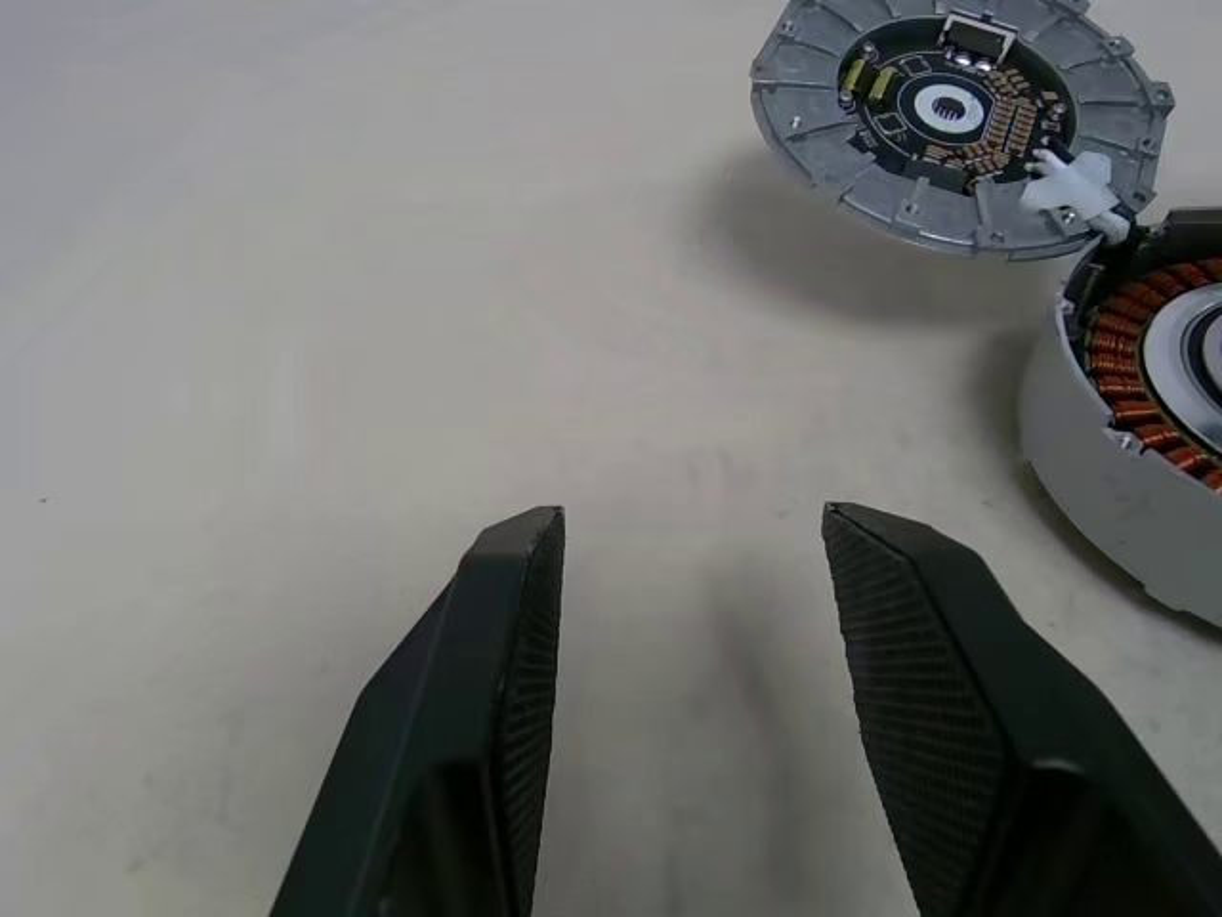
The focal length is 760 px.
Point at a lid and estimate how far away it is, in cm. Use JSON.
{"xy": [919, 109], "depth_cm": 16.4}
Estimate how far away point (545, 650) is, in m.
0.10
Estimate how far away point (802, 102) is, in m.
0.16
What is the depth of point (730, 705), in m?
0.12
